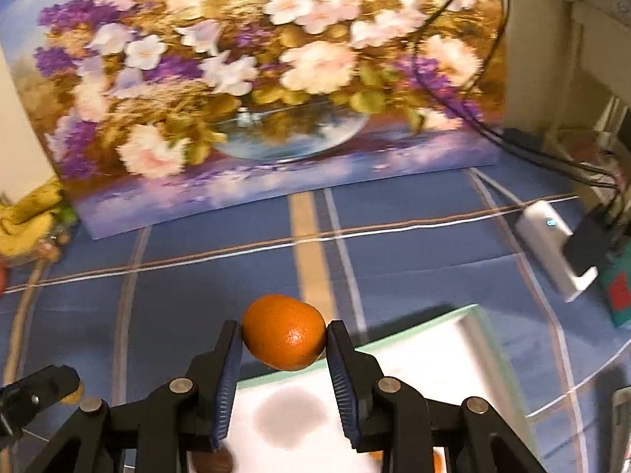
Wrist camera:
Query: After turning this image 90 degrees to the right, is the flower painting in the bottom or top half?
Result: top
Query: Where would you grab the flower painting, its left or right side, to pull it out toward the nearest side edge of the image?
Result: left
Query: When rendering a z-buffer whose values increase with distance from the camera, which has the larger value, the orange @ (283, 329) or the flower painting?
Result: the flower painting
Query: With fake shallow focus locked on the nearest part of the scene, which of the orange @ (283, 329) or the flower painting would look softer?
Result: the flower painting
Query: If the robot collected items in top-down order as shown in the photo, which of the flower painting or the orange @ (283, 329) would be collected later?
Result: the orange
